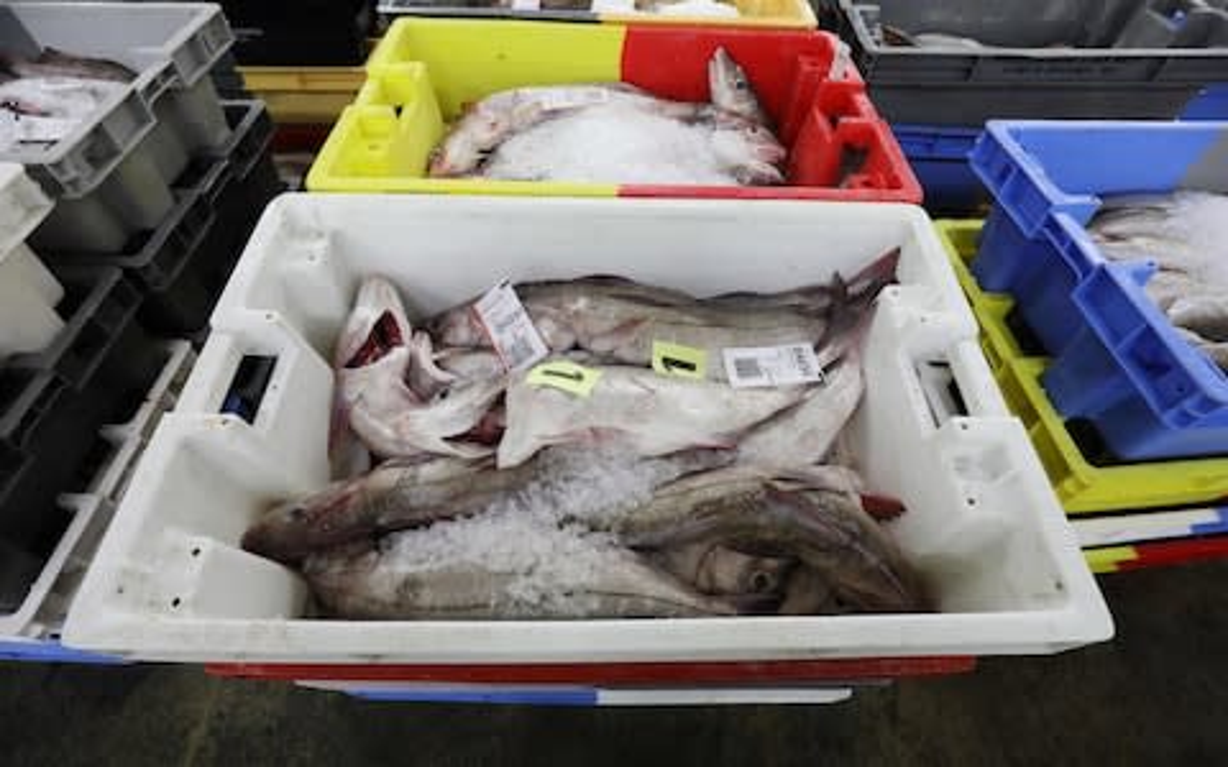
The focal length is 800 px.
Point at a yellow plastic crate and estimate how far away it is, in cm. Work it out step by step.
Position in the image: (605, 54)
Edges: (359, 95), (876, 111)
Apparent size = sqrt((876 - 359)**2 + (111 - 95)**2) = 517 px
Actual size ~ 70.8 cm
Distance from the camera = focal length * actual size / apparent size = 800 * 70.8 / 517 = 109.6 cm
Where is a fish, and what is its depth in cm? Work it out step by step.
Position in the image: (431, 497)
Edges: (246, 533), (727, 451)
Apparent size = sqrt((727 - 246)**2 + (533 - 451)**2) = 488 px
Actual size ~ 45.1 cm
Distance from the camera = focal length * actual size / apparent size = 800 * 45.1 / 488 = 73.9 cm
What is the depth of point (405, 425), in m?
0.789
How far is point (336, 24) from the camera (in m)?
1.263
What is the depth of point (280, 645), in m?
0.559
